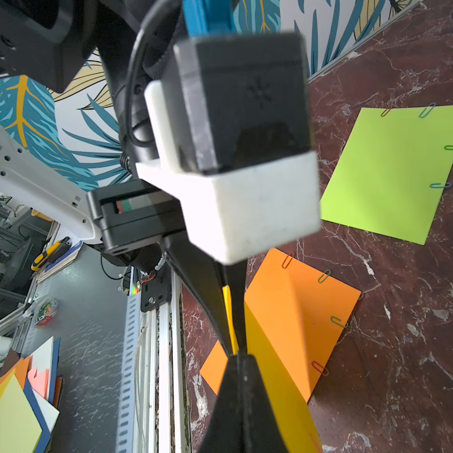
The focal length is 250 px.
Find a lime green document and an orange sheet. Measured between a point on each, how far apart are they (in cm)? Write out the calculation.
Lime green document: at (380, 197), depth ≈ 36.3 cm
Orange sheet: at (295, 304), depth ≈ 35.4 cm
Offset in the image plane ≈ 18.7 cm
Depth offset = 36.3 - 35.4 = 0.9 cm
Distance = √(offset in the image plane² + depth offset²) = √(18.7² + 0.9²) = 18.7 cm
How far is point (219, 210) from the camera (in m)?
0.058
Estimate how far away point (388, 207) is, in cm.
35.0
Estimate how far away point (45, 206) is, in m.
0.349
